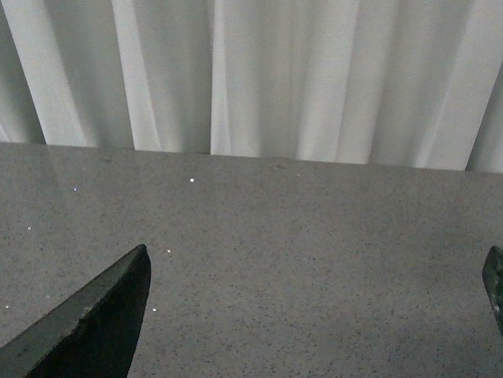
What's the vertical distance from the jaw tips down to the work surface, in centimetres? 26.8 cm.
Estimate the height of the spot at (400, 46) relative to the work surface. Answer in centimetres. 20.0 cm.
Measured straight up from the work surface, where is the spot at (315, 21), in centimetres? 23.1 cm.
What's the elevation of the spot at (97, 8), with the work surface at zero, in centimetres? 23.4 cm.
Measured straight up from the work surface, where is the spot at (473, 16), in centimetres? 25.0 cm.
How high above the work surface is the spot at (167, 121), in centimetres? 6.4 cm.
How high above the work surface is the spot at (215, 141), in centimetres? 2.9 cm.
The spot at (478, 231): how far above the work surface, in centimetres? 0.0 cm.
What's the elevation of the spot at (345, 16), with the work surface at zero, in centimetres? 24.3 cm.
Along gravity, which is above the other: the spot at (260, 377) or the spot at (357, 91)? The spot at (357, 91).
